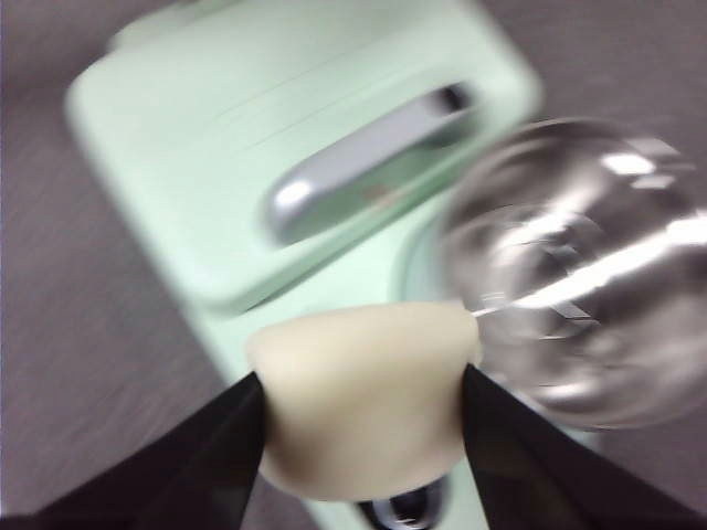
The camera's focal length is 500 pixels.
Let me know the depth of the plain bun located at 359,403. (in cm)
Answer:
10.2 centimeters
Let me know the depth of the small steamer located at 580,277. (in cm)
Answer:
27.0 centimeters
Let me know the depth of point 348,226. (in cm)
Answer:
28.7 centimeters
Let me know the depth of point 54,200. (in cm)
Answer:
34.8 centimeters
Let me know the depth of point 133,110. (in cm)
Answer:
28.1 centimeters
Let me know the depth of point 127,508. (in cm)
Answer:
6.8 centimeters
